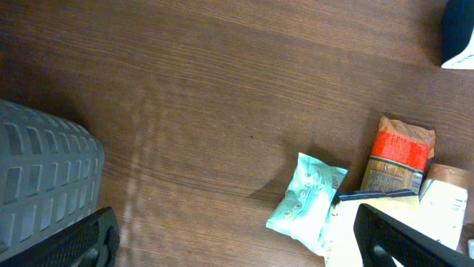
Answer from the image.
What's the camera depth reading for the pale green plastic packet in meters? About 0.332 m
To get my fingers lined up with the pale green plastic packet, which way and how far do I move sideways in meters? Right by 0.084 m
